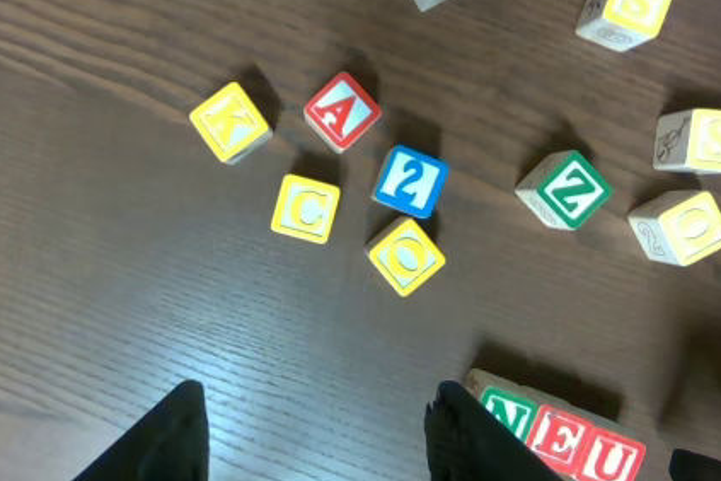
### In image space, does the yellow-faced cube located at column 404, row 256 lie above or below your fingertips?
Above.

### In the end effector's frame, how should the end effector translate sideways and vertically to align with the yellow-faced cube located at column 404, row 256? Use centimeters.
Right: 4.7 centimeters, down: 7.0 centimeters.

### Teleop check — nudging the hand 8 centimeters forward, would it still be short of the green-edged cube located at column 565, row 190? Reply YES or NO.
YES.

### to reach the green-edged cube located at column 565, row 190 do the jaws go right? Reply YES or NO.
YES.

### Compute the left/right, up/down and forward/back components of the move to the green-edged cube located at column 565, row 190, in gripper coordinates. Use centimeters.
Right: 12.8 centimeters, down: 3.8 centimeters, forward: 18.6 centimeters.

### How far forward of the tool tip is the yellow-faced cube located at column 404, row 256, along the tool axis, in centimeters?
17.3 centimeters.

